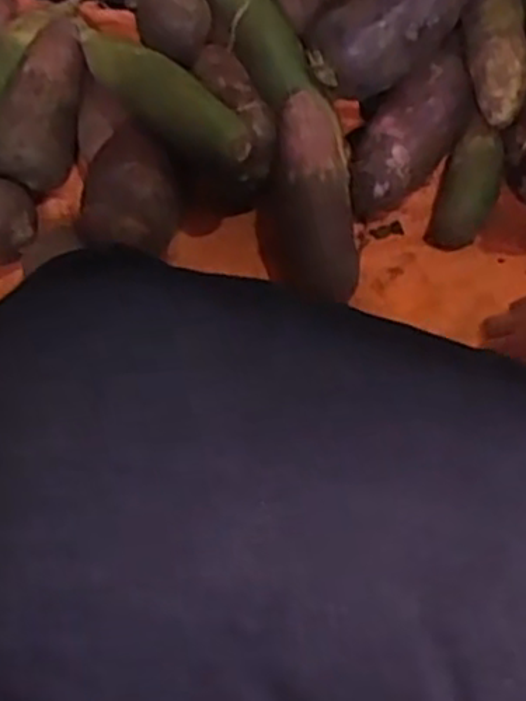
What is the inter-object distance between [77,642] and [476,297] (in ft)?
1.95

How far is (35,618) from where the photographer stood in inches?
8.37

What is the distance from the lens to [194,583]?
0.678ft

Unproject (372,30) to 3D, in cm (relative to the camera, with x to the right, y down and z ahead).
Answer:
(9.2, -26.1, 73.9)

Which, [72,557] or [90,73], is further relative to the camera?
[90,73]

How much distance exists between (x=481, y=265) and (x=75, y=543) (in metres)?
0.62

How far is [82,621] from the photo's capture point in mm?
210

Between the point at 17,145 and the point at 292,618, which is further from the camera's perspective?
the point at 17,145

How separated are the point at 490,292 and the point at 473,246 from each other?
5.0 cm

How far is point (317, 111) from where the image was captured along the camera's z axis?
2.415 feet

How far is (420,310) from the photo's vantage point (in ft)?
2.46

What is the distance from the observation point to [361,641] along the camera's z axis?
0.21m

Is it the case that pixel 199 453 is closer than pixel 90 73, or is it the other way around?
pixel 199 453

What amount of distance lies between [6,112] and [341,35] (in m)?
0.28

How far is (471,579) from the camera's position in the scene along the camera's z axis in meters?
0.22

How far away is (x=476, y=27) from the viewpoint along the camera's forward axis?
2.515 ft

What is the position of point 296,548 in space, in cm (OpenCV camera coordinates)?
(0.8, 4.9, 21.1)

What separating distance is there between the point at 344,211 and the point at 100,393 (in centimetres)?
53.6

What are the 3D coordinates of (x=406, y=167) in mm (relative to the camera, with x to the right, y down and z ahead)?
(125, -156, 764)

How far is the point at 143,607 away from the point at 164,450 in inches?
1.48

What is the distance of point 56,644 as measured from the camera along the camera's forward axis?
21.5 cm
